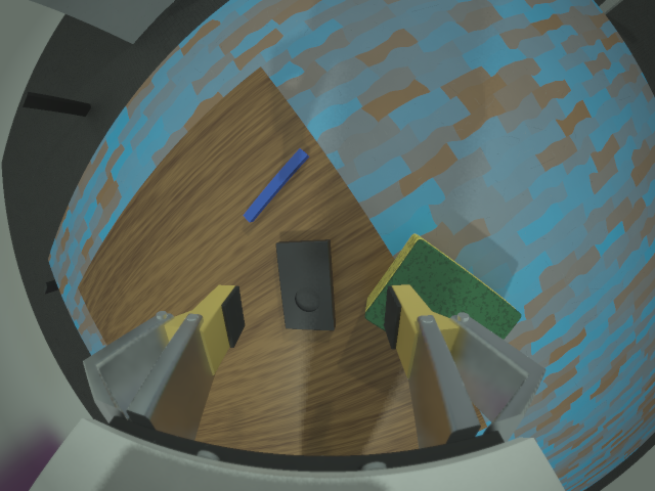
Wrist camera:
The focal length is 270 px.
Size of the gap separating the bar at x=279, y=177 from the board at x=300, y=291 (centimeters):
3
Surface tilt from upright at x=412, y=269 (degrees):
90
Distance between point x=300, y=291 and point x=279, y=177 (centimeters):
9
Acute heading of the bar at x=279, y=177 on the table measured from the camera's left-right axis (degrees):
46
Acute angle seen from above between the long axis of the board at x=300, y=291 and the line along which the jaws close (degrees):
87
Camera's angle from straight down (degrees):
15
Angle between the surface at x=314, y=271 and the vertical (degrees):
90
